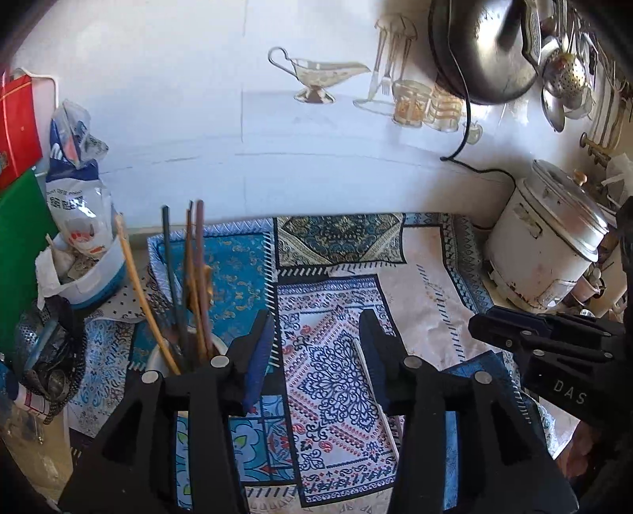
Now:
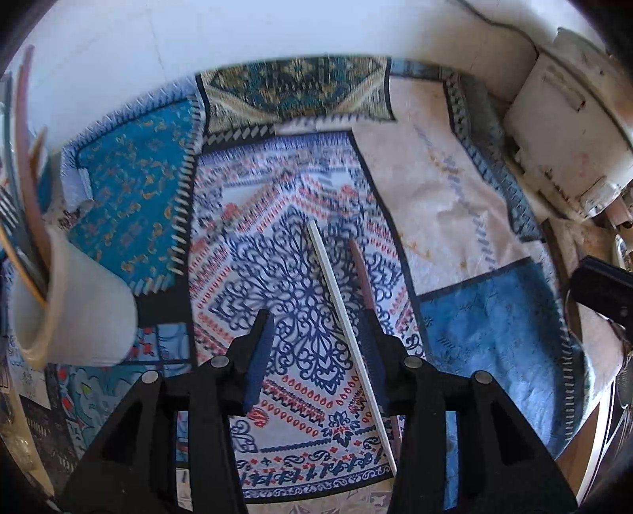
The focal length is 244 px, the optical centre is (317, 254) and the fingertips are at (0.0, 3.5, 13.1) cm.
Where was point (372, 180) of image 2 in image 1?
[390, 312]
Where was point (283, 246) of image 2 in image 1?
[340, 353]
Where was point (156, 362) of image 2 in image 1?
[259, 418]
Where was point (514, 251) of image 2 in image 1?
[478, 348]
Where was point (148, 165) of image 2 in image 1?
[235, 282]
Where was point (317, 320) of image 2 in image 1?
[360, 393]
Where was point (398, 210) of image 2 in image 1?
[404, 331]
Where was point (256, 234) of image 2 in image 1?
[324, 346]
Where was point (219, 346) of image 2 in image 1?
[304, 408]
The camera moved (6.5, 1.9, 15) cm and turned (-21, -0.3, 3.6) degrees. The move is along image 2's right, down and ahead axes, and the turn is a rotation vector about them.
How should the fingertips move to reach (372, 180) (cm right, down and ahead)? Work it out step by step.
In image 1: (390, 312)
Lens distortion: too large to triangulate
Depth ≈ 22.5 cm
Right of the camera ≈ 5.4 cm
Down from the camera ≈ -7.2 cm
From the fingertips = (right, down, depth) − fingertips = (5.4, -7.2, 22.5) − (0.0, 3.5, 13.1) = (5.4, -10.7, 9.4) cm
Would closing now pinch that exact spot? no
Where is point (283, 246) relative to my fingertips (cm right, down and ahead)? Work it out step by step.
In image 1: (340, 353)
Lens distortion: small
With the camera's turn undone = (340, 353) rotated by (21, 0.3, -3.6) degrees = (343, 257)
Disparity in x = 343 − 283 = 60 px
Pixels from centre = 343 − 317 = 26 px
Depth = (focal length × move right − pixels from centre × move ahead) ÷ disparity = (244 × 6.5 − 26 × 15) ÷ 60 = (1586 − 390) ÷ 60 = 1196 ÷ 60 = 19.9 cm
Right of the camera = (x − centre x) × depth ÷ focal length = (283 − 317) × 19.9 ÷ 244 = -2.8 cm
Down from the camera = (y − centre y) × depth ÷ focal length = (246 − 254) × 19.9 ÷ 244 = -0.7 cm
From the fingertips = (right, down, depth) − fingertips = (-2.8, -0.7, 19.9) − (0.0, 3.5, 13.1) = (-2.8, -4.2, 6.8) cm
Would closing now pinch that exact spot? no
